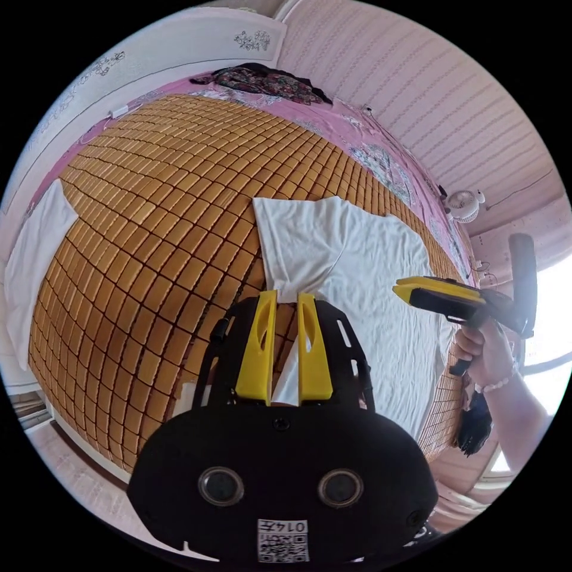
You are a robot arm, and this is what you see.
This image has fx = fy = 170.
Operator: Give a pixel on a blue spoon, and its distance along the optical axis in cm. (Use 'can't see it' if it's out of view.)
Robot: can't see it
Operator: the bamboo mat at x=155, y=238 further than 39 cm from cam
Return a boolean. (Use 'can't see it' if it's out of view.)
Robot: false
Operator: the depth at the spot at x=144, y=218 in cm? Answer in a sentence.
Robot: The spot at x=144, y=218 has a depth from the camera of 17.6 cm.
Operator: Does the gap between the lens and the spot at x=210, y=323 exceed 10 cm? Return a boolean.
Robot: true
